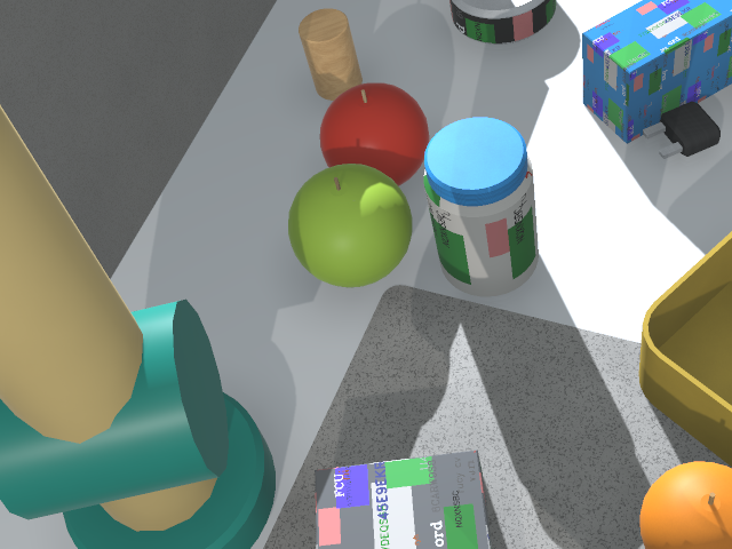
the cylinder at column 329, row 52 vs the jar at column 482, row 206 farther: cylinder
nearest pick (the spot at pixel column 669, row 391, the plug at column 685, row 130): spot at pixel column 669, row 391
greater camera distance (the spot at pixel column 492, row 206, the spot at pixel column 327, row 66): spot at pixel column 327, row 66
